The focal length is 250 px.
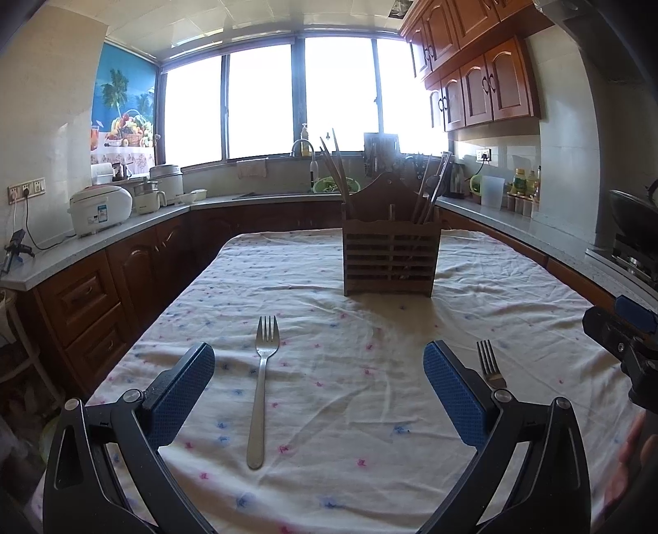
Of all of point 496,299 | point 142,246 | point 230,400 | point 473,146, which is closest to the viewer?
point 230,400

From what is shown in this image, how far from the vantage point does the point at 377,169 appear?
1606mm

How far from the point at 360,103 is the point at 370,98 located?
0.324 ft

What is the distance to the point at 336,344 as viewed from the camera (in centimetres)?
27.5

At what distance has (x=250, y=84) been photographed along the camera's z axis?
171.2 centimetres

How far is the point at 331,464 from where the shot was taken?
141 mm

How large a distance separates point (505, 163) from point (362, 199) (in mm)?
1461

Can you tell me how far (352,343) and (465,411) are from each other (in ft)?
0.703

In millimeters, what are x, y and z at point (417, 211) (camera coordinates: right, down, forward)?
(159, -92, 373)

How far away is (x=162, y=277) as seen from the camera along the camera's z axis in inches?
44.41

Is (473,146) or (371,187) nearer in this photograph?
(371,187)

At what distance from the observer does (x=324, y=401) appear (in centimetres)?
20.0

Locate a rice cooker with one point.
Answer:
[101, 208]

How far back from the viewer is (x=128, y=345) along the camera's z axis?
822mm

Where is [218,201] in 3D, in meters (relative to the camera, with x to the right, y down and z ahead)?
(-0.569, -0.393, 1.363)

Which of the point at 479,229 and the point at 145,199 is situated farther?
the point at 145,199

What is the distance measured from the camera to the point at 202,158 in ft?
6.371

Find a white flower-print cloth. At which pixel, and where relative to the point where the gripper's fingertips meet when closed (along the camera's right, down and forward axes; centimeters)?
(370, 452), offset (4.0, 10.0, 1.8)

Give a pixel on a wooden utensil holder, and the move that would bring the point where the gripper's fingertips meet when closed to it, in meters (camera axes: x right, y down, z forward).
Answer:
(391, 255), offset (0.107, -0.055, 0.225)

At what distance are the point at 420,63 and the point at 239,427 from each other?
2187 millimetres
